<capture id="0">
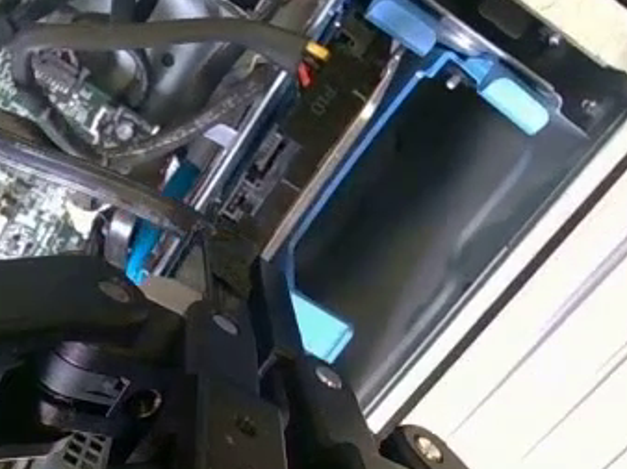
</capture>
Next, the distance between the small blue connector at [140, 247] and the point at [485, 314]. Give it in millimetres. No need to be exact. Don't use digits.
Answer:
One hundred four millimetres
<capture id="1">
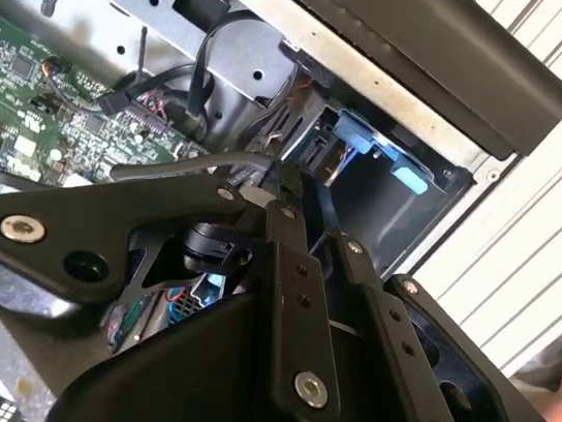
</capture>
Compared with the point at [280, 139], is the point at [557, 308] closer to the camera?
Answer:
No
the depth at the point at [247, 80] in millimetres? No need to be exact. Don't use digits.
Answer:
Two hundred thirteen millimetres
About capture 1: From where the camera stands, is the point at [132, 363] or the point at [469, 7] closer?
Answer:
The point at [132, 363]
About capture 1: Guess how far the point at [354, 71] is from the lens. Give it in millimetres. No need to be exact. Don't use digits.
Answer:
One hundred forty-five millimetres
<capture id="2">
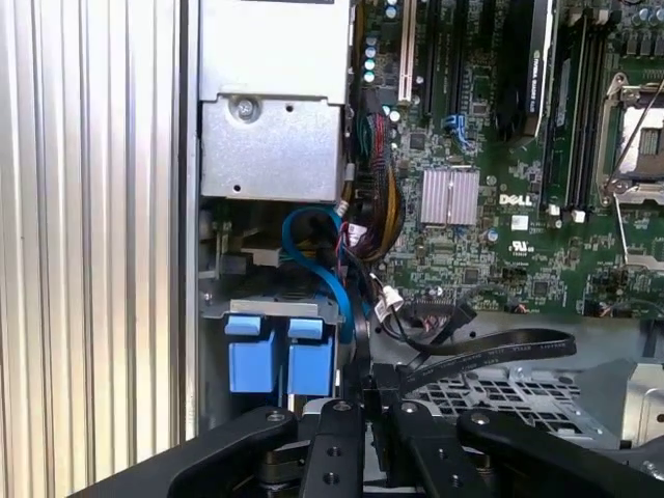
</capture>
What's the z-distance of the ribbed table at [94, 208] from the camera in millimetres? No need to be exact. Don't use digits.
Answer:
Three hundred fifty-six millimetres
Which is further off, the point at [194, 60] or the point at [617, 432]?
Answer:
The point at [617, 432]
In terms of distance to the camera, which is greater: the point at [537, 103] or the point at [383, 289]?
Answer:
The point at [383, 289]
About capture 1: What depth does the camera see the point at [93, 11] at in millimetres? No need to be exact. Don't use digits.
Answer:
Two hundred eighty millimetres
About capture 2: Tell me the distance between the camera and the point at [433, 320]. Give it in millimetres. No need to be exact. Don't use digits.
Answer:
Three hundred thirty-three millimetres
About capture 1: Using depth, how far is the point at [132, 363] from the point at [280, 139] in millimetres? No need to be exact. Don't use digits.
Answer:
One hundred fifty-seven millimetres
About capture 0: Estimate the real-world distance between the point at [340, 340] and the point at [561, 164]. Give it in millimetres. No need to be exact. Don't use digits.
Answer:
Seventy millimetres
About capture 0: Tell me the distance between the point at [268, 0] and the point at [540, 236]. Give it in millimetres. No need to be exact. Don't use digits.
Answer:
One hundred six millimetres
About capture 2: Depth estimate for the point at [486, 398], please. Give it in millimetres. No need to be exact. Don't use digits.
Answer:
Three hundred twelve millimetres
